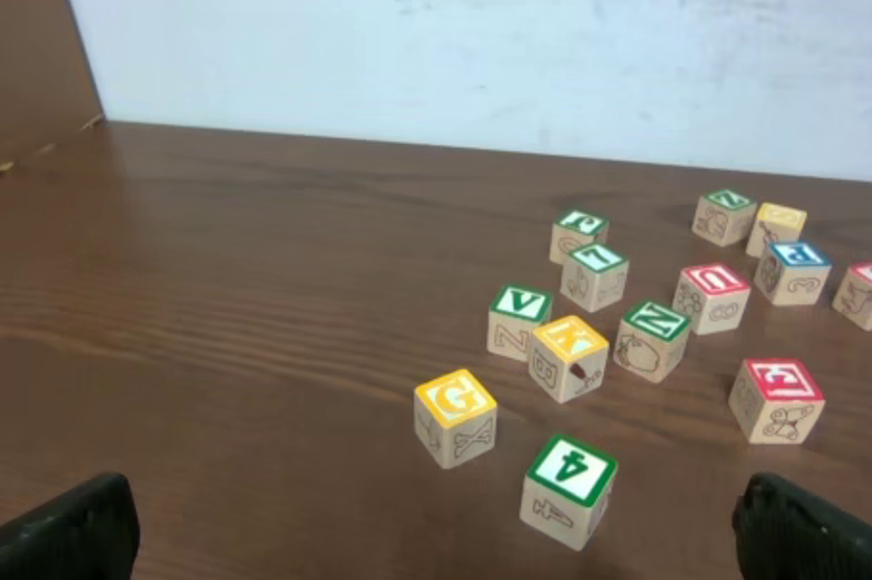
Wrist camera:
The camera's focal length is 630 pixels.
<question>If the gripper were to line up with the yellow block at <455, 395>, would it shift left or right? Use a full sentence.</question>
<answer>To center on the yellow block at <455, 395>, the arm must translate right.</answer>
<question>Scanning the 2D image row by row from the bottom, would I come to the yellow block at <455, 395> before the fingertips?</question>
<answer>Nope.</answer>
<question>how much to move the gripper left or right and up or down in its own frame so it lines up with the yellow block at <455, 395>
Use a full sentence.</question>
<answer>To center the yellow block at <455, 395> on the tool axis, the gripper moves 1.2cm to the right and 10.3cm down.</answer>
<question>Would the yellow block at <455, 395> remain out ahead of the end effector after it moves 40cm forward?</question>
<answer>Nope</answer>
